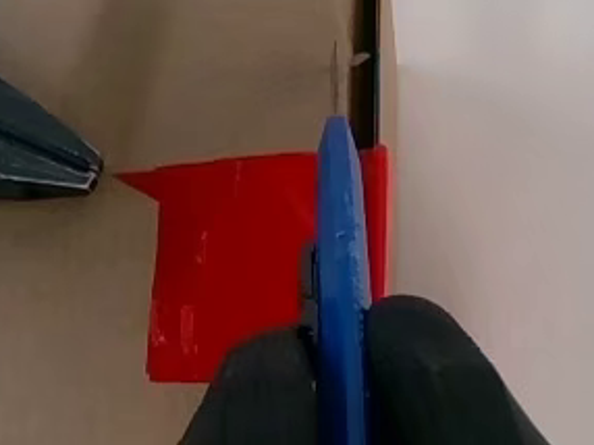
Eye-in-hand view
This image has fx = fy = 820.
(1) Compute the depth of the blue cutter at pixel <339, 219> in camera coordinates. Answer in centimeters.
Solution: The distance between the lens and the blue cutter at pixel <339, 219> is 9.9 centimeters.
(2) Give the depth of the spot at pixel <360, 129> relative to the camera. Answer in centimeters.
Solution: The spot at pixel <360, 129> appears at a camera distance of 16.1 centimeters.
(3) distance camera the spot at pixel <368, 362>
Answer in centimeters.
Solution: The estimated depth of the spot at pixel <368, 362> from the camera is 8.0 centimeters.
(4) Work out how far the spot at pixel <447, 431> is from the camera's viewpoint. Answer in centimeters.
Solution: The distance between the lens and the spot at pixel <447, 431> is 6.5 centimeters.
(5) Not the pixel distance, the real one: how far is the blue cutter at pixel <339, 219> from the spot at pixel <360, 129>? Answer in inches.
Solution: Measured in 3D, the distance from the blue cutter at pixel <339, 219> to the spot at pixel <360, 129> is 2.6 inches.
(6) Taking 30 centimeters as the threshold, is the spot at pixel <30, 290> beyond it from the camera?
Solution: no
